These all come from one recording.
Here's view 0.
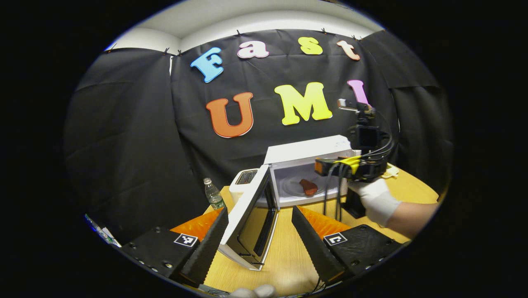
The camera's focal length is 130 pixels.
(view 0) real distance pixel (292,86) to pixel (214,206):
0.86 metres
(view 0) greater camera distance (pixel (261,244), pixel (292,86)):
pixel (292,86)
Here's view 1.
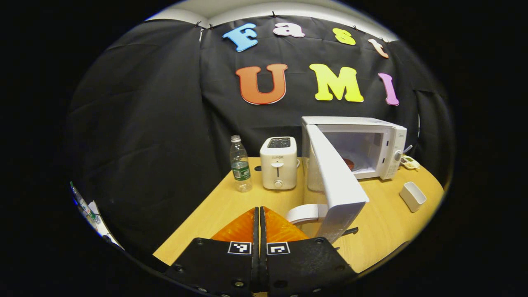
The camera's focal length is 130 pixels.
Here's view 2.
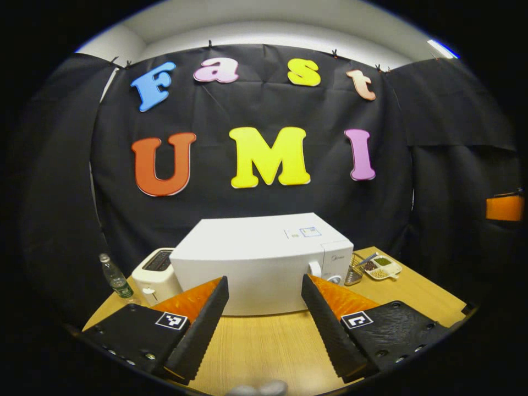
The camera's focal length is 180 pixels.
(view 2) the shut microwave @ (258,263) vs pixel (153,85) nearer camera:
the shut microwave @ (258,263)
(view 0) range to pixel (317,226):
0.09 metres
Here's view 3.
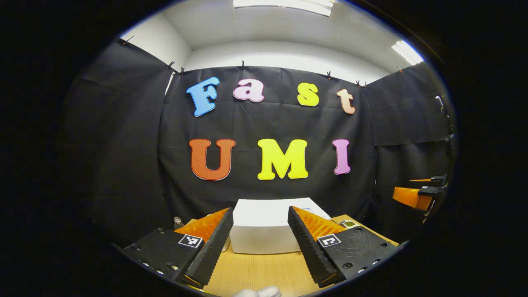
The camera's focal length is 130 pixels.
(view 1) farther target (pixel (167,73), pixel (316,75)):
pixel (316,75)
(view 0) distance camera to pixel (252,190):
0.29 metres
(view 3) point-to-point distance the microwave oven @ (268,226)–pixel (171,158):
0.71 metres
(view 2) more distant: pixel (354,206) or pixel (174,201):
pixel (354,206)
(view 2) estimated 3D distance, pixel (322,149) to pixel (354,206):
0.35 metres
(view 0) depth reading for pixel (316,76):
0.71 metres
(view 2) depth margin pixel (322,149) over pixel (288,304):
0.40 metres
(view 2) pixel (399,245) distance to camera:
0.82 metres
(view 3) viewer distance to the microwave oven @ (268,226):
0.37 metres
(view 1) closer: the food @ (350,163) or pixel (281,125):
the food @ (350,163)
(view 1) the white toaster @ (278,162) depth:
0.39 metres
